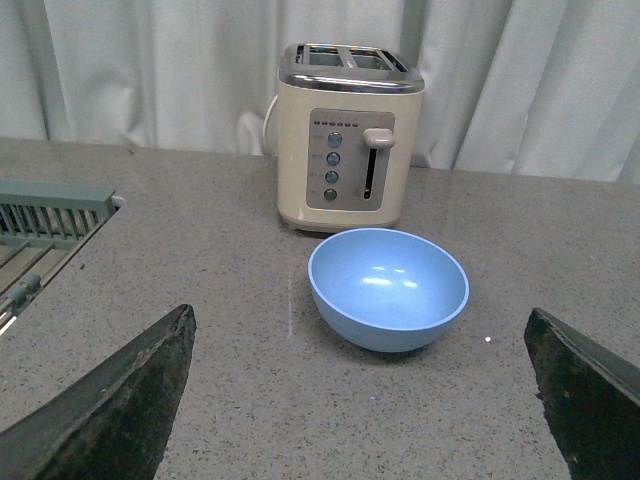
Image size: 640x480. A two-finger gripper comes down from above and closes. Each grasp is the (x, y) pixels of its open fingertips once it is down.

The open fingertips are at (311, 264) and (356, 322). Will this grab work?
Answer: No

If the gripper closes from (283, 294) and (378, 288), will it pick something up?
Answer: Yes

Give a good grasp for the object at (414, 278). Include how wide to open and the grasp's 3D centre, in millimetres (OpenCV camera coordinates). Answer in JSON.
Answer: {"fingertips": [[298, 288], [389, 307]], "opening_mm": 86, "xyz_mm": [22, 48, 371]}

